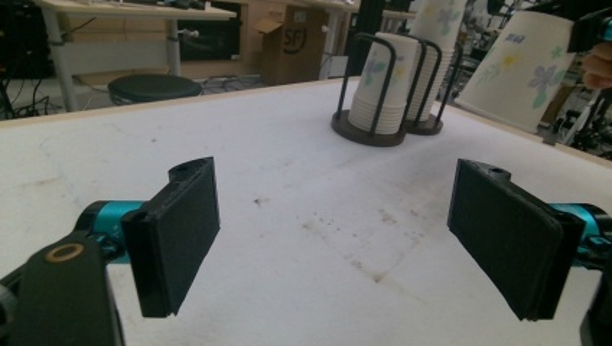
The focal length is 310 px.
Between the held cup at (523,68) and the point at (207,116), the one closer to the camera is the held cup at (523,68).
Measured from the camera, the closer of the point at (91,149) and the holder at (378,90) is the point at (91,149).
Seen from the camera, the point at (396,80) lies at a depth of 38.9 centimetres.
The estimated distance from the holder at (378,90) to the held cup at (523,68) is 17.2 centimetres.
